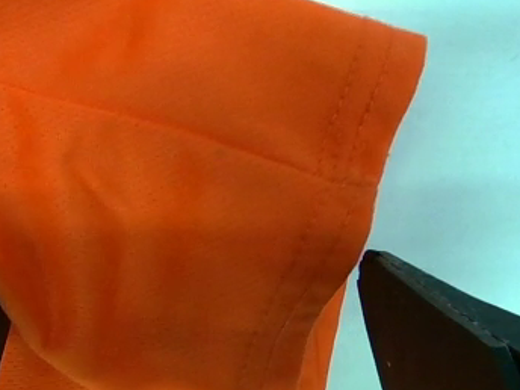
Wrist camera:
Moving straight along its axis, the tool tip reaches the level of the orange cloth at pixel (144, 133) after 0.7 in.
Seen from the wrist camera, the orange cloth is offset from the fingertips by 0.4 in to the left.
